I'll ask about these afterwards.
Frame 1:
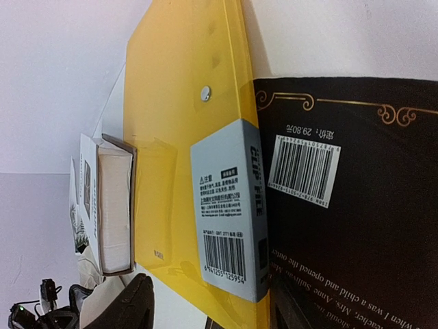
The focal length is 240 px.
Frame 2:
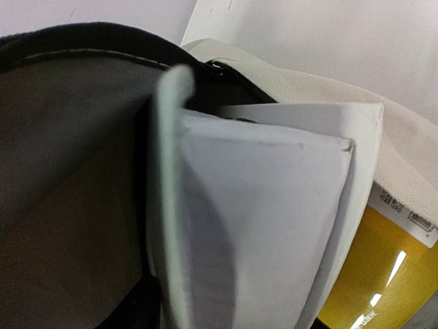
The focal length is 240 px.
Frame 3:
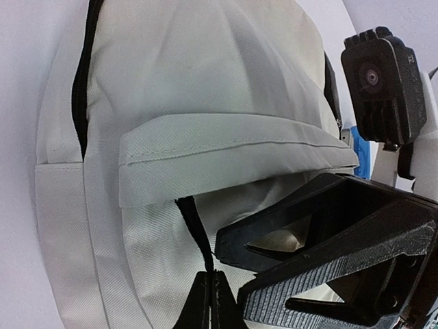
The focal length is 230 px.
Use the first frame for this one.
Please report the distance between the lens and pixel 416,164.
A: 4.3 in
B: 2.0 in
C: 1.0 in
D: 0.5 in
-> B
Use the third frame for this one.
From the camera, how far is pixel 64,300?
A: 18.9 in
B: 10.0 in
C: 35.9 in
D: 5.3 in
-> D
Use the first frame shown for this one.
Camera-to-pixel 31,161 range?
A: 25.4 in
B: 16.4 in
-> A
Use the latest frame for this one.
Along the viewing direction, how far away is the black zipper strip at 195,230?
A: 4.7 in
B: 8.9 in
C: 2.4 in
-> A
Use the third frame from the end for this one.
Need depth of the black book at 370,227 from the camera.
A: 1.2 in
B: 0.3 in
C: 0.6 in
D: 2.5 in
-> D
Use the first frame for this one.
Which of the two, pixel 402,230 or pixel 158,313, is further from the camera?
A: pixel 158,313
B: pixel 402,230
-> A
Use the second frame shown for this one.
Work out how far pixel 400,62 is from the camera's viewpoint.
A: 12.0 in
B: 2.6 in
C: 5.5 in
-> C
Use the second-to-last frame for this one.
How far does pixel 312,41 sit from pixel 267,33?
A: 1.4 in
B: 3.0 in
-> B
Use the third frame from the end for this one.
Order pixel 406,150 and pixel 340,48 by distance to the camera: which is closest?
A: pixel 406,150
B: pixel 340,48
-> A
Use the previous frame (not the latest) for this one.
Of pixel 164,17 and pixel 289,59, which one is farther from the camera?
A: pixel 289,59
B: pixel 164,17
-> B
